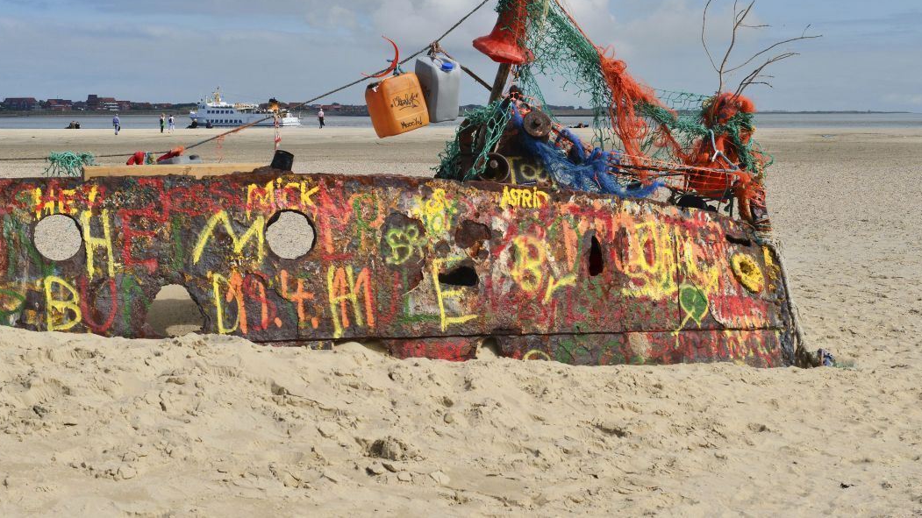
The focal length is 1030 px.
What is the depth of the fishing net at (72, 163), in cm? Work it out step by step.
Edge pixels: (46, 162), (95, 163)
Actual span ≈ 34.8 cm
Span in pixels = √((95 - 46)² + (163 - 162)²) = 49 px
Distance = focal length × actual span / span in pixels = 1030 × 34.8 / 49 = 731.5 cm
